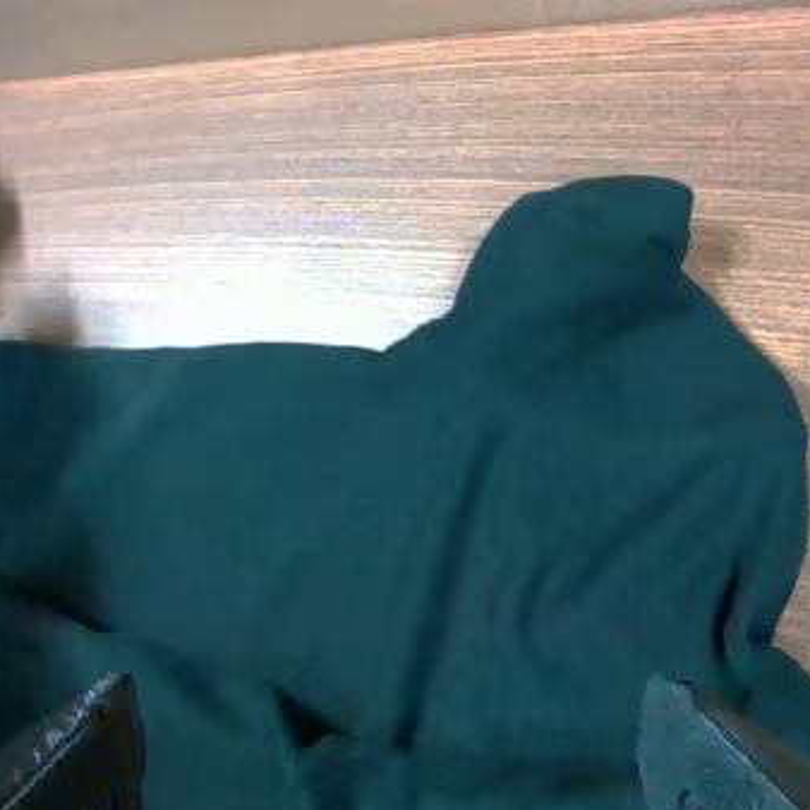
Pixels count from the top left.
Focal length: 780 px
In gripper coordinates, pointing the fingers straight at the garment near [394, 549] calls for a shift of 0.8 cm to the left and 11.9 cm down.
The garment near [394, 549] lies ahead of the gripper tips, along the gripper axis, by 21.7 cm.
